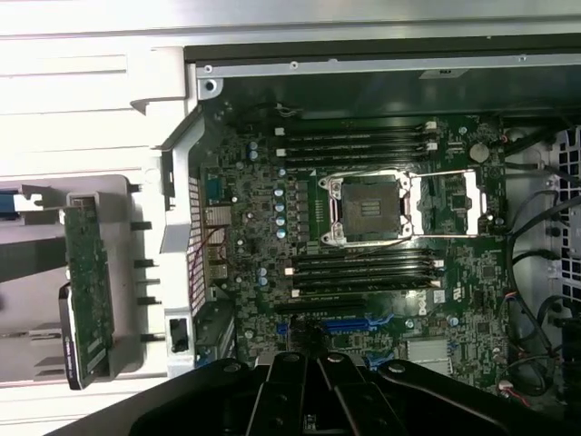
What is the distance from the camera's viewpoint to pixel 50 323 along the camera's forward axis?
0.364 m

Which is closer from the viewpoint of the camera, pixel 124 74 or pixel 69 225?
pixel 69 225

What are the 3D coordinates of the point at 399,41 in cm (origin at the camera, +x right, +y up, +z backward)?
(6.5, 10.6, -20.8)

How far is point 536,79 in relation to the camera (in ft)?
0.801

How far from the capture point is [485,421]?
78 mm

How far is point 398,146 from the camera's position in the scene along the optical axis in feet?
1.173

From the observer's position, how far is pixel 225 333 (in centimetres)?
29.7

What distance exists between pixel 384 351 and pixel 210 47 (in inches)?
12.57

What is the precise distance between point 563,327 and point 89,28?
1.819ft

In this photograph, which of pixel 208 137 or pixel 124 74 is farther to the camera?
pixel 124 74

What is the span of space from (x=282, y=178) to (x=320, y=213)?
0.051 meters

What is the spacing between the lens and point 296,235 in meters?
0.360

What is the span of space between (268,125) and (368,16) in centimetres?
15.8

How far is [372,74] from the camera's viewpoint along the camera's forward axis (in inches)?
8.50

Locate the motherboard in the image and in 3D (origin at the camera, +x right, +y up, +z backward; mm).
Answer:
[363,208], at (74, 14, -359)

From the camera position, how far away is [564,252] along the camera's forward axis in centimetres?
37.0

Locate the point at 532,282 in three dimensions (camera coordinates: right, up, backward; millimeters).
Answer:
(264, -66, -384)

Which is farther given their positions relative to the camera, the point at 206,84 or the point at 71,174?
the point at 71,174
